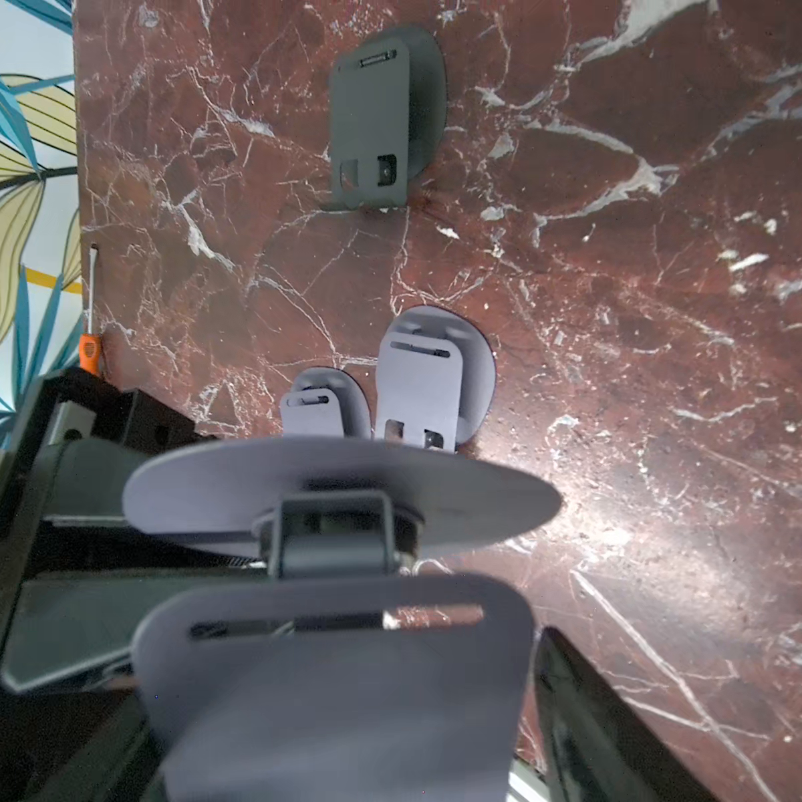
I want to know how far the dark grey stand at (381, 125) is from the camera. In millimetres, please. 263 millimeters
To point the jaws dead-on at the dark grey stand at (381, 125), how much should they move horizontally and vertically in the gripper's frame, in millimetres? right: 5 millimeters; up: 102 millimeters
